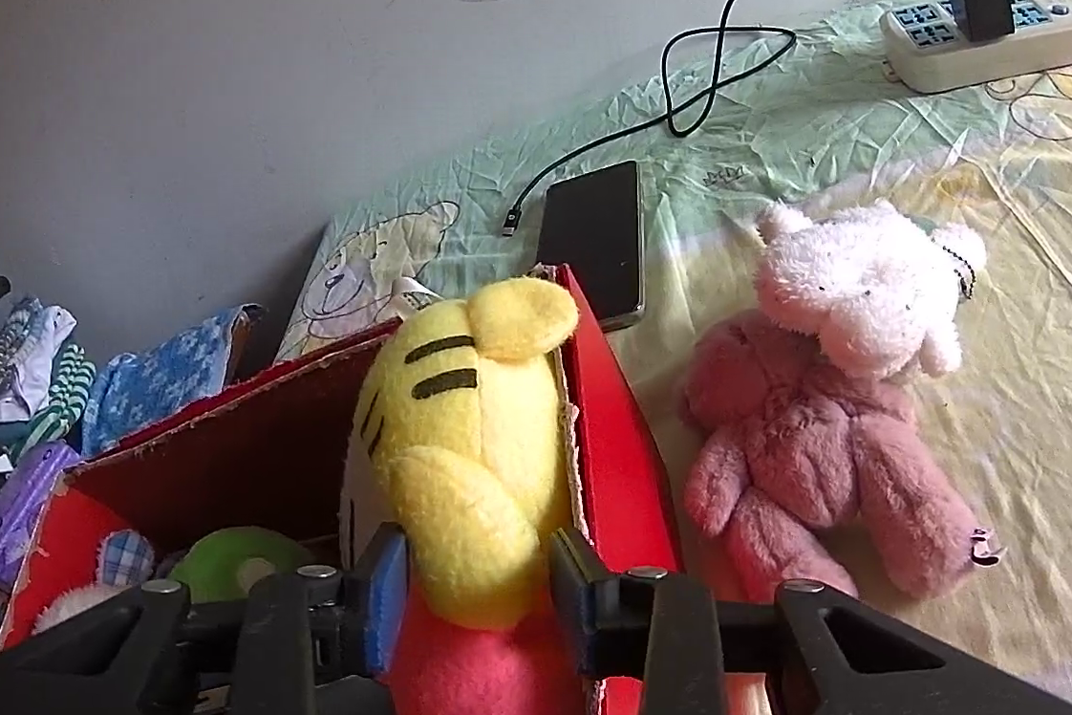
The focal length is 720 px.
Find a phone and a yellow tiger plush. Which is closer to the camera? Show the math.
Phone: pixel (591, 216), depth ≈ 47.2 cm
Yellow tiger plush: pixel (459, 410), depth ≈ 17.7 cm
Comparison: 17.7 < 47.2
Closer: yellow tiger plush
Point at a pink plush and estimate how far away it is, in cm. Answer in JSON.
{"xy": [809, 449], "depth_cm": 24.2}
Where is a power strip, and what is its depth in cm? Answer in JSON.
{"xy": [932, 56], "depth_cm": 38.2}
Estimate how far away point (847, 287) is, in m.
0.229
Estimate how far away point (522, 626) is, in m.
0.160
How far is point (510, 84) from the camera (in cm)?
61.2
